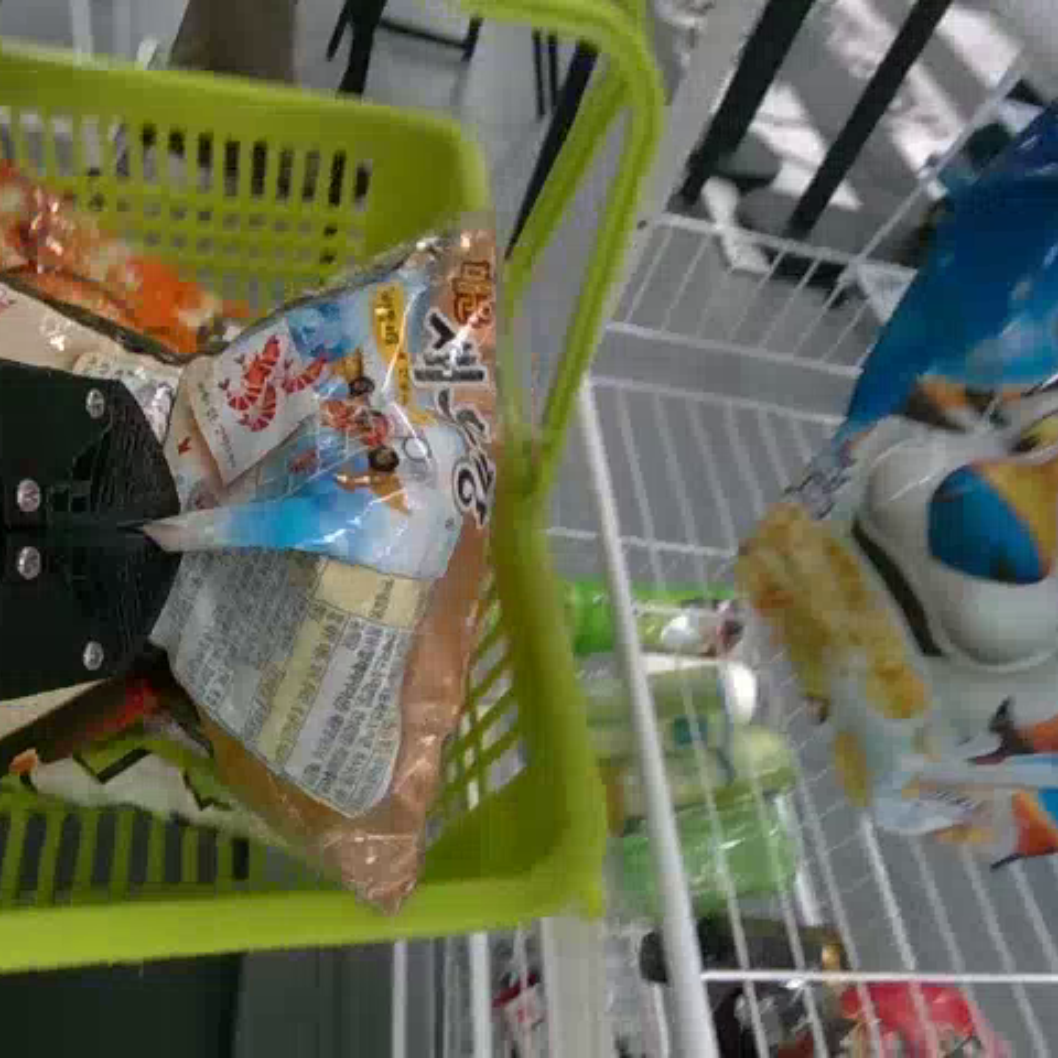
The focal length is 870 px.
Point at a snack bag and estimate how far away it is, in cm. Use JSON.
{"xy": [957, 571], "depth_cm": 33.5}
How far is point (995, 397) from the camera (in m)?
0.34
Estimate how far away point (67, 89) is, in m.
0.43
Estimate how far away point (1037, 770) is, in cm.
31.3
